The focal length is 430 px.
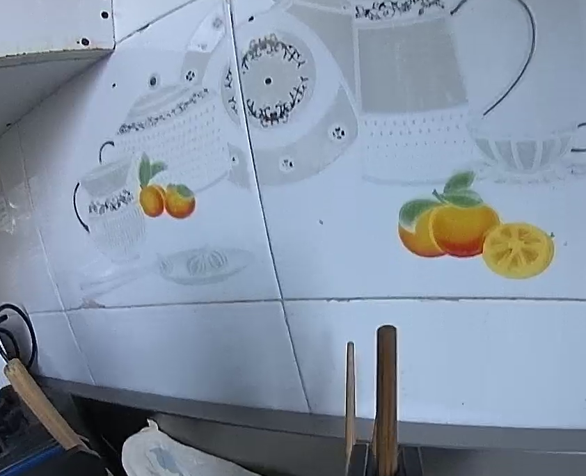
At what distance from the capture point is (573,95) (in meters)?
0.20

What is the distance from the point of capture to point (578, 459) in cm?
22.4

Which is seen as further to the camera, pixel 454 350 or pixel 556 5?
pixel 454 350

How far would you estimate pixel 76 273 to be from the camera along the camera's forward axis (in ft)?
1.49

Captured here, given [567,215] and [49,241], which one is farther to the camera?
[49,241]

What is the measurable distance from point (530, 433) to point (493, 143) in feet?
0.70

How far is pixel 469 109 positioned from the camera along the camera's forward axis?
0.771 ft

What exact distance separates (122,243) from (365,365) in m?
0.26

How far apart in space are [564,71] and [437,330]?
19.6 cm

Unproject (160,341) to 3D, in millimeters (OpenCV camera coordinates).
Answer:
(-139, 99, 418)

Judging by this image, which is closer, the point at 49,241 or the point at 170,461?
the point at 170,461

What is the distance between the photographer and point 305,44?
0.27 m

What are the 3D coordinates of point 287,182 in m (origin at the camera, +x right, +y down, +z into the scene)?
(-0.004, -0.039, 0.303)

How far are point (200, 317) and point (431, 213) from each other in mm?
225

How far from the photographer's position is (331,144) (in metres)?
0.28

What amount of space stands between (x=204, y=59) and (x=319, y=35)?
9.3cm

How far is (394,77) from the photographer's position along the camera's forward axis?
250mm

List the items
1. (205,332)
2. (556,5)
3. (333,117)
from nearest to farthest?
(556,5), (333,117), (205,332)

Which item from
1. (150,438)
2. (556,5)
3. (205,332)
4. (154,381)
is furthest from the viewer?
(154,381)

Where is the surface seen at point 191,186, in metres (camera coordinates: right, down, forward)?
(-0.083, -0.044, 0.342)

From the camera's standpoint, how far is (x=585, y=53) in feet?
0.63

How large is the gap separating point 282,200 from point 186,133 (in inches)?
3.93

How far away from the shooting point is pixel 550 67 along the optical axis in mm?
205
